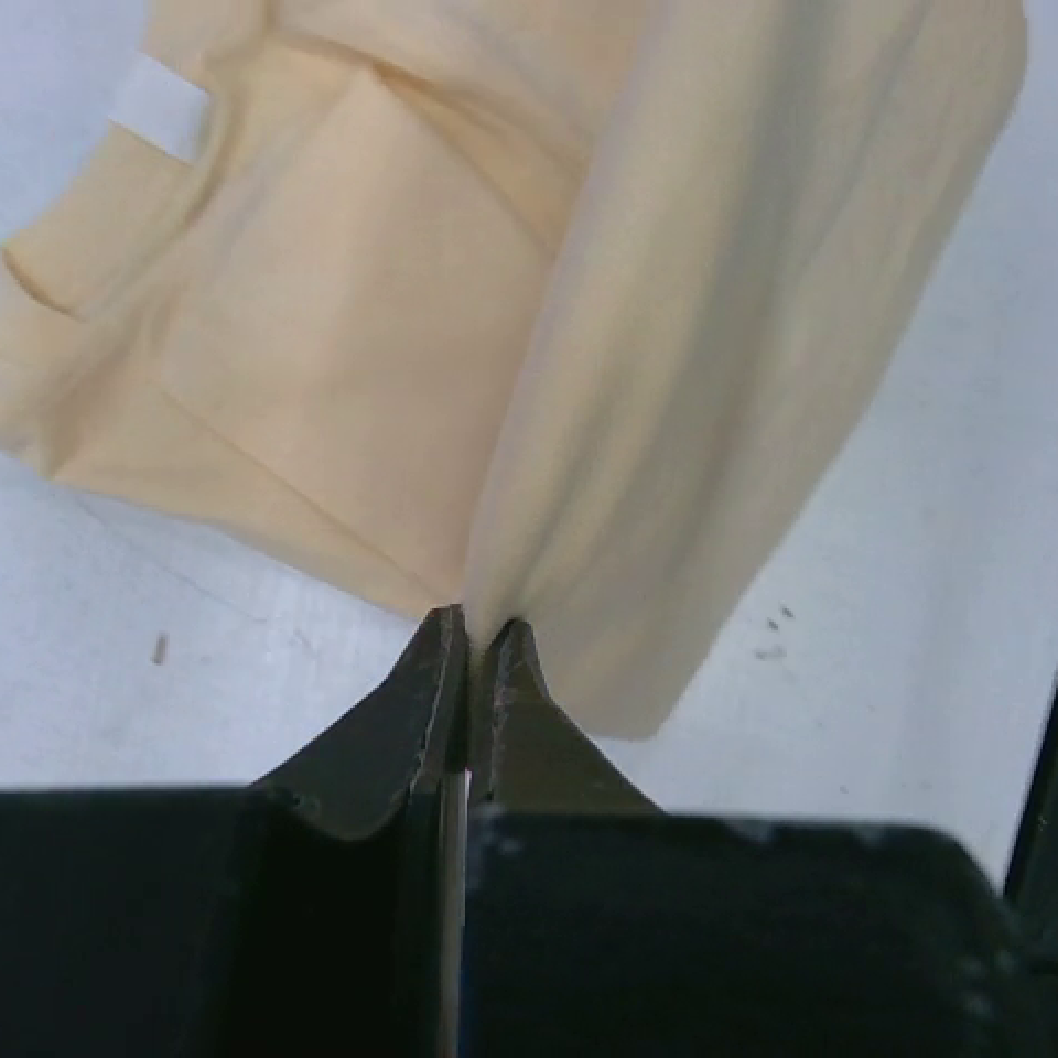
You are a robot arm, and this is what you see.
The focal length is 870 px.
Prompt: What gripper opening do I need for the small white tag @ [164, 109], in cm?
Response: 3.2 centimeters

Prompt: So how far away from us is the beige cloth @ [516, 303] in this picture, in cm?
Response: 31.6 centimeters

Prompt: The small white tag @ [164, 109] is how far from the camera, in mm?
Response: 303 millimeters

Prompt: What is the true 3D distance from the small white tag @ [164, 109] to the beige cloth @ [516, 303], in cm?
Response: 14.2 centimeters

